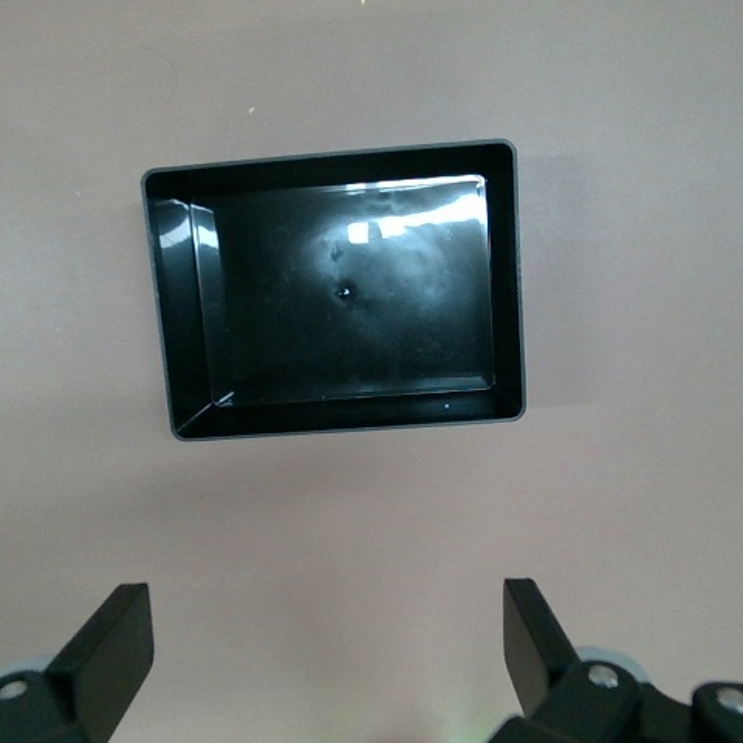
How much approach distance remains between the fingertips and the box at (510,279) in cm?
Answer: 39.9 centimeters forward.
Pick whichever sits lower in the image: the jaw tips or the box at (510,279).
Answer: The jaw tips.
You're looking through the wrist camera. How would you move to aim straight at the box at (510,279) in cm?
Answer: 14.5 centimeters to the right and 10.1 centimeters up.
